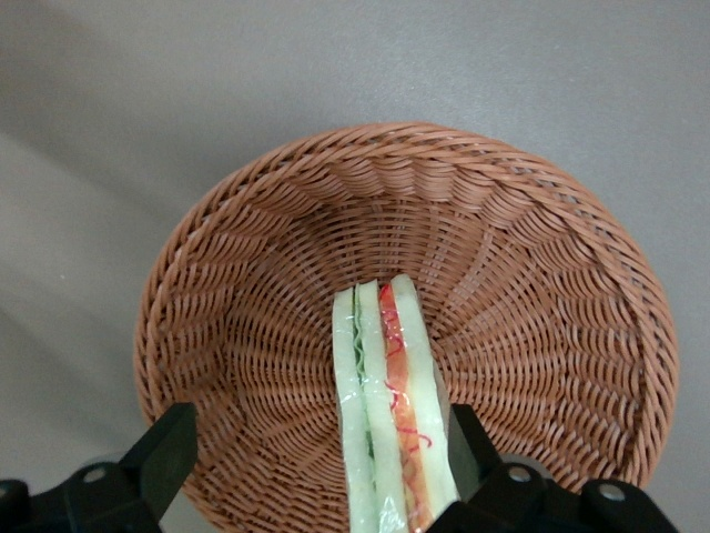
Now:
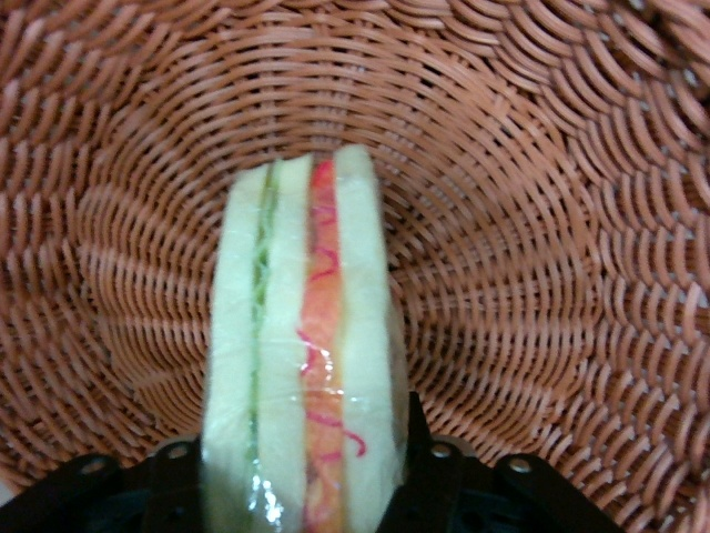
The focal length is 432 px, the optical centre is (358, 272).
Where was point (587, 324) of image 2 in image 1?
[560, 354]
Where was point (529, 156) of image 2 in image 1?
[508, 262]
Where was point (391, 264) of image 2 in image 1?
[434, 338]
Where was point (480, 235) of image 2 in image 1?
[487, 312]
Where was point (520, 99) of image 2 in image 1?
[498, 232]
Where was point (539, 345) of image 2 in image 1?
[532, 371]
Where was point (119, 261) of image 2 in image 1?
[254, 354]
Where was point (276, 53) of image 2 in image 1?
[351, 223]
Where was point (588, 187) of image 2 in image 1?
[545, 274]
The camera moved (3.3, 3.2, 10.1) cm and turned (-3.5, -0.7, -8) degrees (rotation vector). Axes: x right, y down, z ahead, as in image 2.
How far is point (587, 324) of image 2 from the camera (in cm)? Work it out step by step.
Same point in image 1: (560, 354)
Lens distortion: small
Corrected for the turn = (560, 354) rotated by (3.5, 0.7, 8) degrees = (553, 355)
Parallax in x = 553 - 587 = -34 px
Pixels from centre = 553 - 358 = 195 px
Depth = (focal length · move right - pixels from centre · move ahead) / parallax = (432 · 3.3 - 195 · 10.1) / (-34) = (1425.6 - 1969.5) / (-34) = -543.9 / (-34) = 16.0 cm
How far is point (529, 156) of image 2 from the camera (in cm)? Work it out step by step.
Same point in image 1: (508, 262)
Lens distortion: small
Corrected for the turn = (508, 262) rotated by (3.5, 0.7, 8) degrees = (516, 257)
Parallax in y = 257 - 156 = 101 px
Pixels from centre = 257 - 272 = -15 px
Depth = (focal length · move down - pixels from centre · move ahead) / parallax = (432 · 3.2 - (-15) · 10.1) / 101 = (1382.4 - (-151.5)) / 101 = 1533.9 / 101 = 15.2 cm
